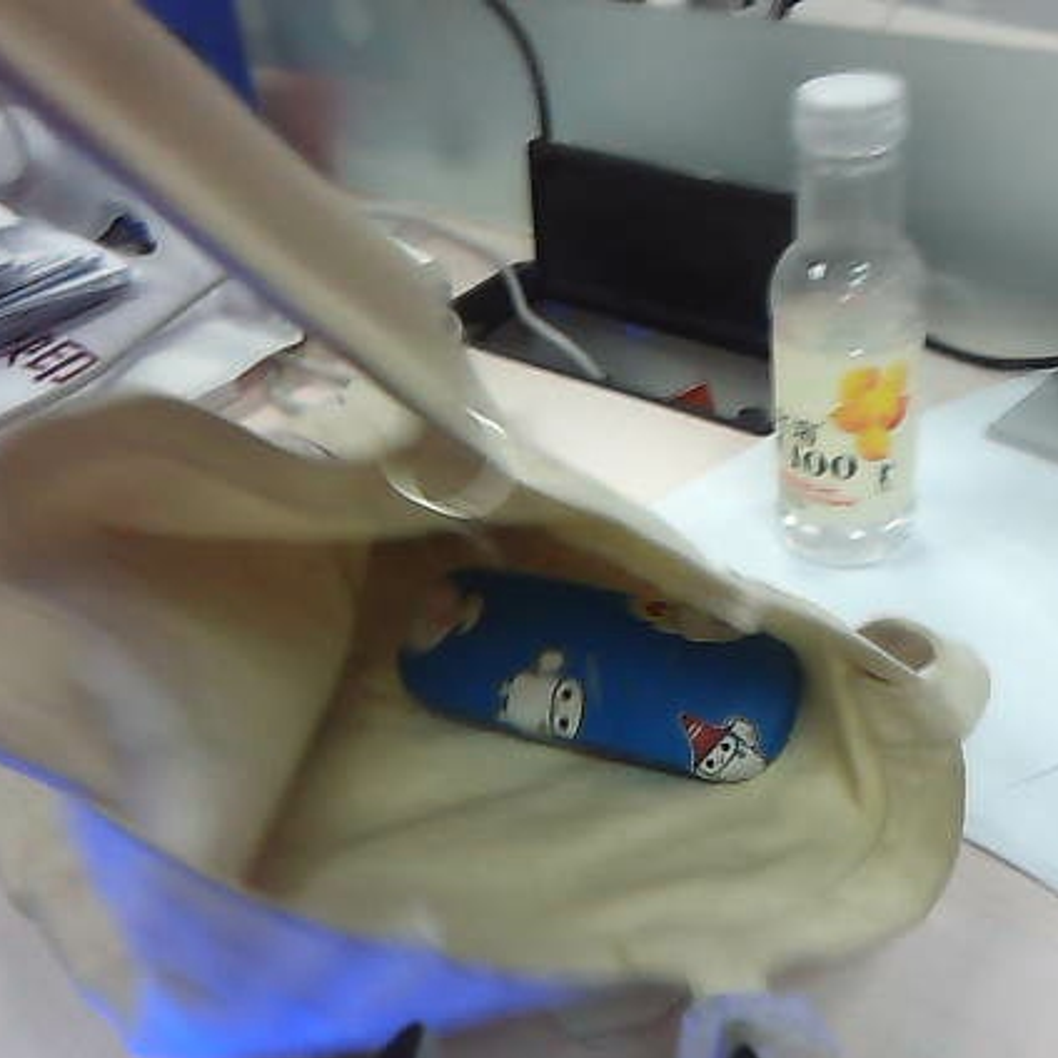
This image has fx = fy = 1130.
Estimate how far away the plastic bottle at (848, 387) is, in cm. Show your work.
True size ≈ 20.4 cm
Edge pixels: (848, 73), (848, 565)
Apparent size = 565 − 73 = 492 px
Depth = focal length × true size ÷ apparent size = 1130 × 20.4 ÷ 492 = 46.9 cm
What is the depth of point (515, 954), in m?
0.36
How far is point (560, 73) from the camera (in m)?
0.73
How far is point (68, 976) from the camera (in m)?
0.38
